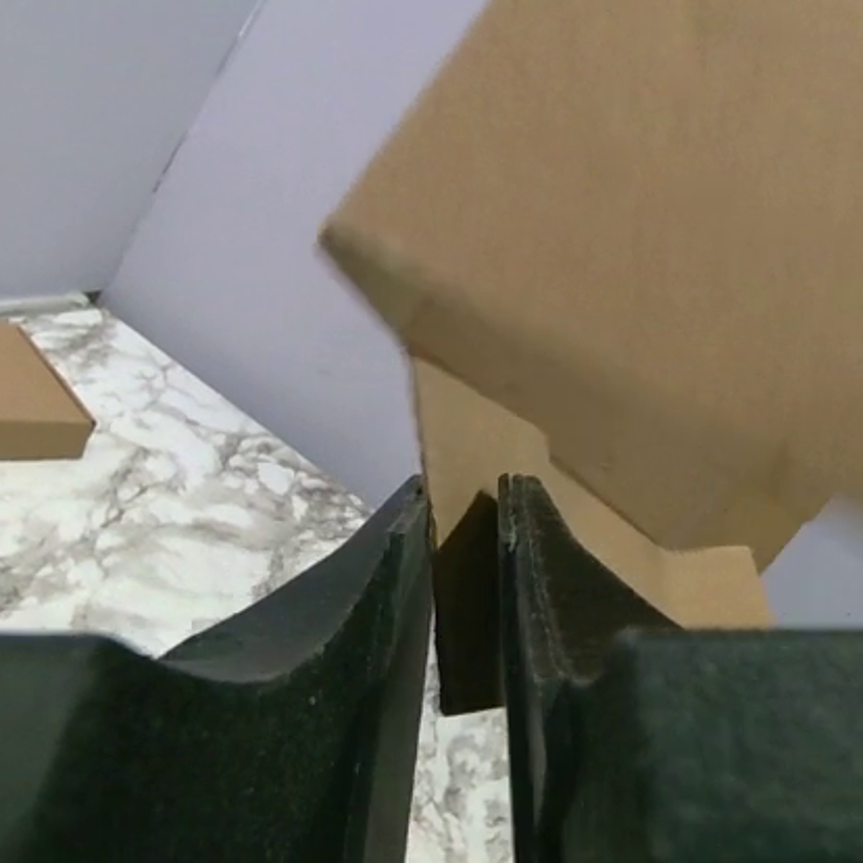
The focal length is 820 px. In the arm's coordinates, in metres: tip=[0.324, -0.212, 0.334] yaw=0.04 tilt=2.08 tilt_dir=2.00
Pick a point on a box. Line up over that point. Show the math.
Box: at (599, 222)
Where the gripper would land: (468, 492)
Offset right in the image ≈ -0.007 m (measured in the arm's xy plane; from this camera angle, the point appears right of the landing spot)
Offset up in the image ≈ 0.012 m
Image right, in the arm's axes = (cos(yaw), sin(yaw)) = (cos(0.04), sin(0.04)) = (0.999, 0.040)
Image up, in the arm's axes = (-sin(yaw), cos(yaw)) = (-0.040, 0.999)
Move = offset right × image right + offset up × image up = -0.007 × (0.999, 0.040) + 0.012 × (-0.040, 0.999) = (-0.007, 0.012) m
Target = tip + move = (0.324, -0.212) + (-0.007, 0.012) = (0.317, -0.200) m
Distance to move = √((-0.007)² + 0.012²) = 0.014 m
Lined up before moving (within 0.02 m)? 0.014 < 0.02, so yes
